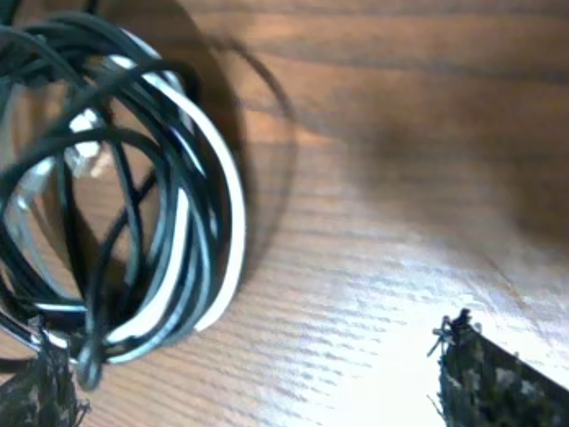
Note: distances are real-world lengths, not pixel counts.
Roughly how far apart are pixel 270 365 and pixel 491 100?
9.8cm

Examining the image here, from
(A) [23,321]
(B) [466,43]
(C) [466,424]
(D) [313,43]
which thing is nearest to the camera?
(C) [466,424]

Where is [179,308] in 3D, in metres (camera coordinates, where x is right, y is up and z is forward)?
(-0.031, -0.027, 0.154)

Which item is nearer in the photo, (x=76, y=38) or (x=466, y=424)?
(x=466, y=424)

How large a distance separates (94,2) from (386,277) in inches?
5.88

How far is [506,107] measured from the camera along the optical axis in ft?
0.417

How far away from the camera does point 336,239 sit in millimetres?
152

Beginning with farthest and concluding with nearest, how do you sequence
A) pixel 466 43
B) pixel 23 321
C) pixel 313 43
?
pixel 23 321, pixel 313 43, pixel 466 43

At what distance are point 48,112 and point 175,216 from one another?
0.105m

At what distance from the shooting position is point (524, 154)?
12.6 cm

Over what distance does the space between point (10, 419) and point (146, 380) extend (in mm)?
128

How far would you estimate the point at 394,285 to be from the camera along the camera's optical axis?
0.144 meters

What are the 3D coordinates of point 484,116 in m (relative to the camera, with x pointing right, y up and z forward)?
(0.047, 0.023, 0.130)

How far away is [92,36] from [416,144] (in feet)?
0.340

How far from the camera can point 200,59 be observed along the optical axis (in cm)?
17.3

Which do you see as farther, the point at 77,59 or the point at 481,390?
the point at 77,59

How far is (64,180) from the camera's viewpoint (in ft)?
0.673

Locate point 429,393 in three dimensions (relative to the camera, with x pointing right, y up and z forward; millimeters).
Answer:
(37, -46, 141)

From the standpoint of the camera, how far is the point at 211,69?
0.171 meters

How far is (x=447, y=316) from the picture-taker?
138mm

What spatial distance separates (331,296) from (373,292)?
0.52 inches

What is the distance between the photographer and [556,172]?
12.3cm

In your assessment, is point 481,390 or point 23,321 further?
point 23,321
